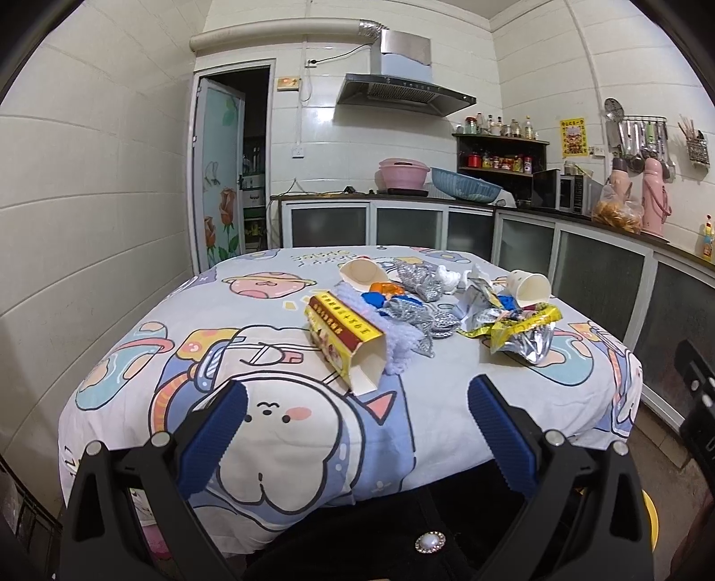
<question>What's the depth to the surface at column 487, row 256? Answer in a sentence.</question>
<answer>The estimated depth of the surface at column 487, row 256 from the camera is 1776 millimetres.</answer>
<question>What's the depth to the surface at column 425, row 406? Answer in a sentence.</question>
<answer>The estimated depth of the surface at column 425, row 406 from the camera is 224 millimetres.</answer>
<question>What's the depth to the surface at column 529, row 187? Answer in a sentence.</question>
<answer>The estimated depth of the surface at column 529, row 187 from the camera is 1749 millimetres.</answer>
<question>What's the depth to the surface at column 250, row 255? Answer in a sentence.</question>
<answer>The estimated depth of the surface at column 250, row 255 from the camera is 755 millimetres.</answer>
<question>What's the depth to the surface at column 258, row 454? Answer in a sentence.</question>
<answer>The estimated depth of the surface at column 258, row 454 from the camera is 184 millimetres.</answer>
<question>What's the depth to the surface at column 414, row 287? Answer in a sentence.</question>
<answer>The estimated depth of the surface at column 414, row 287 from the camera is 479 millimetres.</answer>
